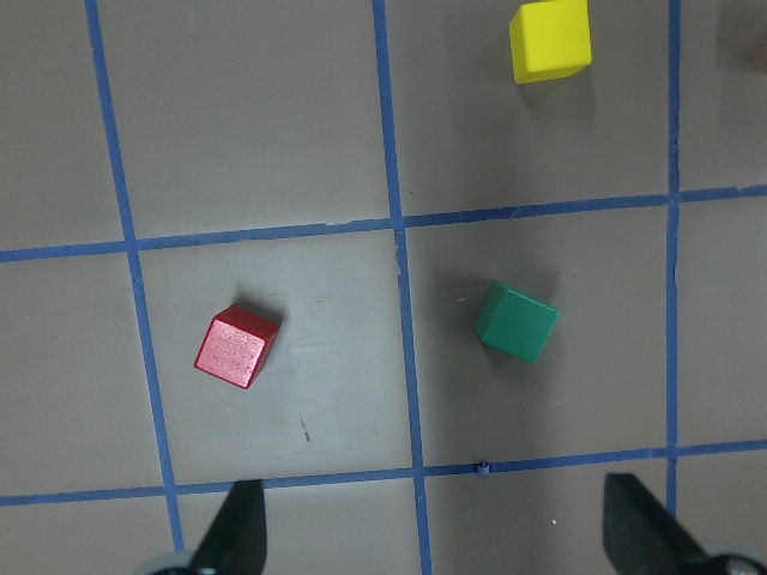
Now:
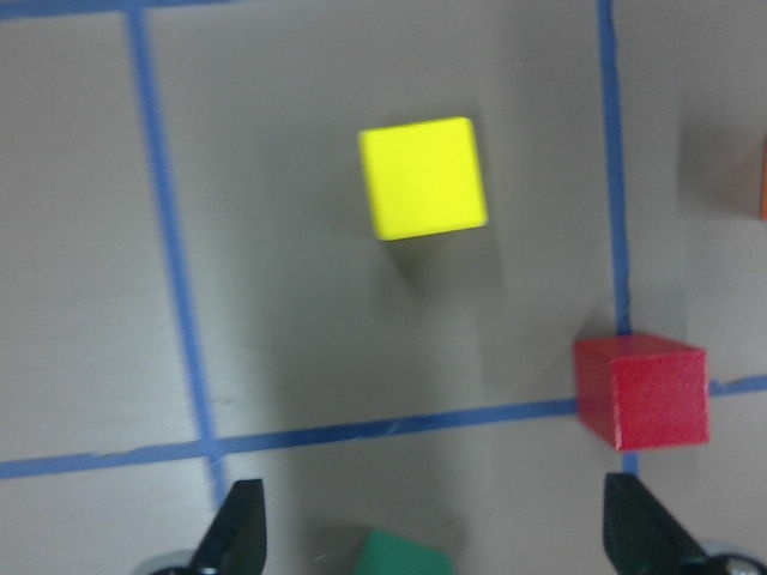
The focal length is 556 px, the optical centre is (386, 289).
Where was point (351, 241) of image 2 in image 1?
[495, 85]
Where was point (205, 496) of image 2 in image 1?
[392, 255]
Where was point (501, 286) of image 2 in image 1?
[592, 118]
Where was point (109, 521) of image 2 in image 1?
[332, 269]
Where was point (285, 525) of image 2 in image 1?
[442, 276]
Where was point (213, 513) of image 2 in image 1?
[396, 266]
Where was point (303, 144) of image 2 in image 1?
[467, 18]
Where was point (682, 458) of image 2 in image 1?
[709, 241]
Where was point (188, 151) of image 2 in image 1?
[393, 23]
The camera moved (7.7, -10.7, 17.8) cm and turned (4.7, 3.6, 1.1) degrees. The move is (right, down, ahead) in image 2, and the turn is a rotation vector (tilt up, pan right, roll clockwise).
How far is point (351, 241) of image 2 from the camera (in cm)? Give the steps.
Same point in image 1: (495, 85)
Lens distortion: small
With the camera's turn undone = (495, 85) rotated by (-4.7, -3.6, -1.1) degrees = (453, 135)
Shift in y = 135 − 241 = -106 px
Pixels from centre = 135 − 289 = -154 px
Depth = (focal length × move down − pixels from centre × move ahead) / shift = (556 × (-10.7) − (-154) × 17.8) / (-106) = (-5949.2 − (-2741.2)) / (-106) = -3208 / (-106) = 30.3 cm
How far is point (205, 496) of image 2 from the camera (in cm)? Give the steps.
Same point in image 1: (392, 255)
Lens distortion: small
With the camera's turn undone = (392, 255) rotated by (-4.7, -3.6, -1.1) degrees = (357, 301)
Shift in y = 301 − 496 = -195 px
Pixels from centre = 301 − 289 = 12 px
Depth = (focal length × move down − pixels from centre × move ahead) / shift = (556 × (-10.7) − 12 × 17.8) / (-195) = (-5949.2 − 213.6) / (-195) = -6162.8 / (-195) = 31.6 cm
